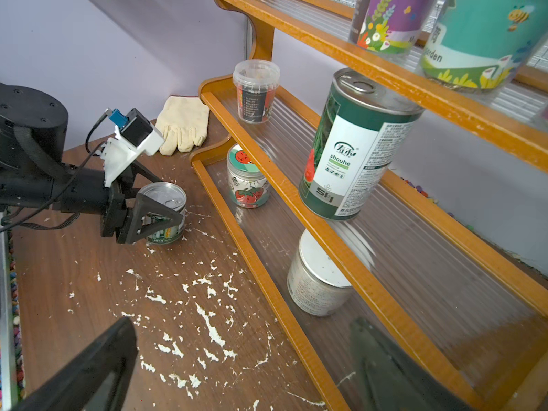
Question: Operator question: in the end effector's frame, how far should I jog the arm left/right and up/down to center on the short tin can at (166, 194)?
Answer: 12.1 cm left; 7.0 cm down

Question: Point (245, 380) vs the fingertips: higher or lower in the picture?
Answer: Lower

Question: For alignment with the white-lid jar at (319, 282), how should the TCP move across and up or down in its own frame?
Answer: 8.8 cm right; 10.6 cm down

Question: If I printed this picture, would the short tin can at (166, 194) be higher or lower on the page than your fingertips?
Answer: Higher

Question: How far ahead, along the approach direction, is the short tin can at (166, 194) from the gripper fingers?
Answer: Around 27.3 cm

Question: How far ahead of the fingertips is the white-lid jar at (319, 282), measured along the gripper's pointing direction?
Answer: Around 13.4 cm

